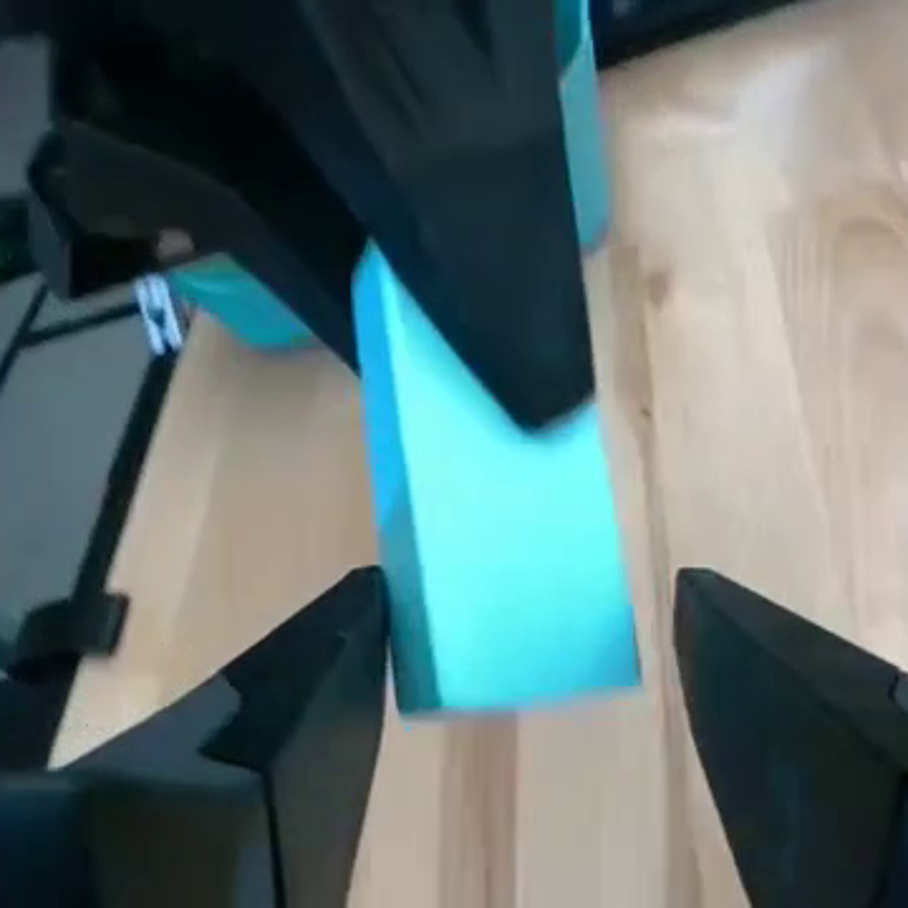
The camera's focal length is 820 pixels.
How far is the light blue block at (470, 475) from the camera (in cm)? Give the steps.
Actual size ≈ 2.9 cm
Edges: (375, 487), (605, 459)
Size in pixels = √((605 − 375)² + (487 − 459)²) = 232 px
Distance = focal length × actual size ÷ size in pixels = 820 × 2.9 ÷ 232 = 10.2 cm
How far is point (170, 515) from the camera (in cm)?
34.5
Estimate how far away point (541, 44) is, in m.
0.102
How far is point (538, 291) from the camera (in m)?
0.101
